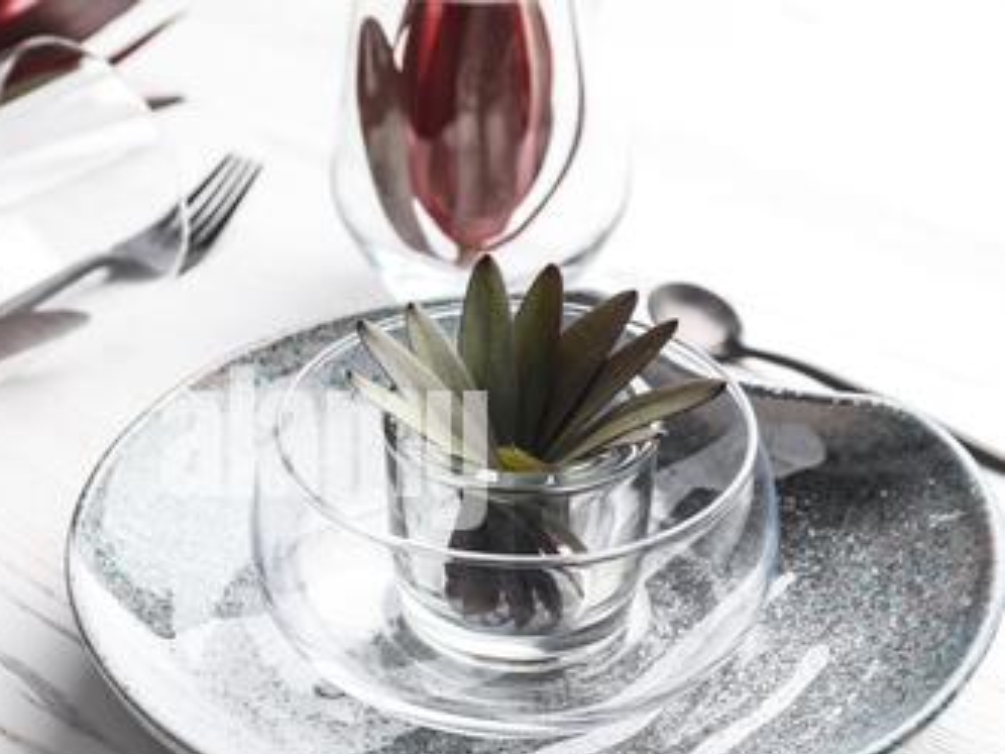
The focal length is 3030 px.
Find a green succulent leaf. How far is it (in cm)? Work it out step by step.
Pixel: (491, 343)
Opposite edges: (479, 261), (504, 440)
Size in pixels = sqrt((504 - 479)^2 + (440 - 261)^2) = 181 px
Physical size: about 4.8 cm
Distance = focal length * physical size / size in pixels = 3030 * 4.8 / 181 = 80.4 cm
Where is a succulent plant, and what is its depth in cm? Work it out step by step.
Pixel: (525, 377)
Opposite edges: (355, 373), (724, 386)
Size in pixels = sqrt((724 - 355)^2 + (386 - 373)^2) = 369 px
Physical size: about 9.7 cm
Distance = focal length * physical size / size in pixels = 3030 * 9.7 / 369 = 79.7 cm
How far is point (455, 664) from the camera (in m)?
0.784
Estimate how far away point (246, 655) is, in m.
0.792
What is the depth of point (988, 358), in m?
0.931
